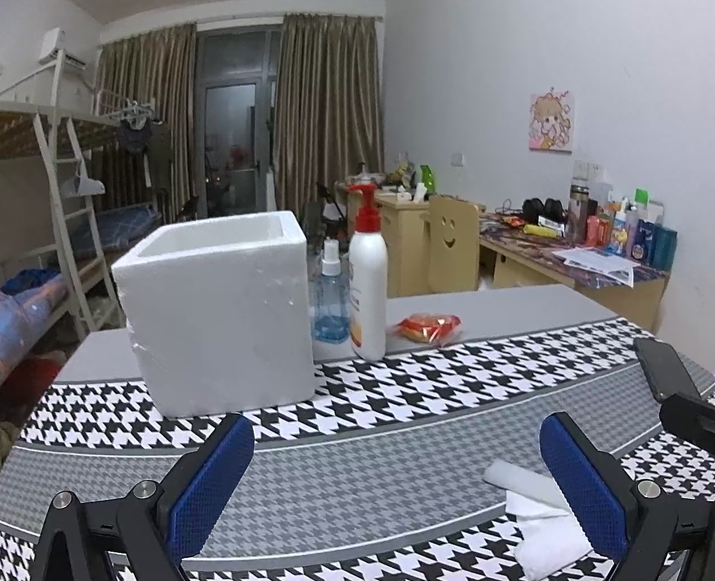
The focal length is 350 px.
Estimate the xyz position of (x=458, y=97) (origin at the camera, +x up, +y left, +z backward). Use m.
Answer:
(1.340, -0.653, -2.043)

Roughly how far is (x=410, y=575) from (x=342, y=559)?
4.4cm

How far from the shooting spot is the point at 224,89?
3.189 metres

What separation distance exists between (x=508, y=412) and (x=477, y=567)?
17.0cm

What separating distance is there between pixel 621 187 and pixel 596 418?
1.174 m

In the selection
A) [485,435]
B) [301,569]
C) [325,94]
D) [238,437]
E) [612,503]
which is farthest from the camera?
[325,94]

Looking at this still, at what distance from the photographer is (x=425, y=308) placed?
0.531 m

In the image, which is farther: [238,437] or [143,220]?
[143,220]

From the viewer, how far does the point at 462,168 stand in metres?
2.147

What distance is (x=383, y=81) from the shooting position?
3379 millimetres

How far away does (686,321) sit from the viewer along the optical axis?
0.760m

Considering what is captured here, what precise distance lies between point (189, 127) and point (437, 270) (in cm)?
319.4

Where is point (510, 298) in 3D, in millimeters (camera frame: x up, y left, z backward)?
(-12, -268, -567)

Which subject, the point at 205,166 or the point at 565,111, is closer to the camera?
the point at 565,111

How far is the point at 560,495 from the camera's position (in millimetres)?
189

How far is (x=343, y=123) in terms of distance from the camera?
3485 mm

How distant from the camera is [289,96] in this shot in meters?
3.240

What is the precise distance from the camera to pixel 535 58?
129.0 centimetres

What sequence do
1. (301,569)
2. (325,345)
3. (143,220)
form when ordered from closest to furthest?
(301,569) < (325,345) < (143,220)

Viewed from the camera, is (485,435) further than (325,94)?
No

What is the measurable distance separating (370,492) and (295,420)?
0.105 m

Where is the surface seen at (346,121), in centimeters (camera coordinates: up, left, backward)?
(184.5, 16.1, -347.8)

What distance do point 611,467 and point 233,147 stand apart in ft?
13.245
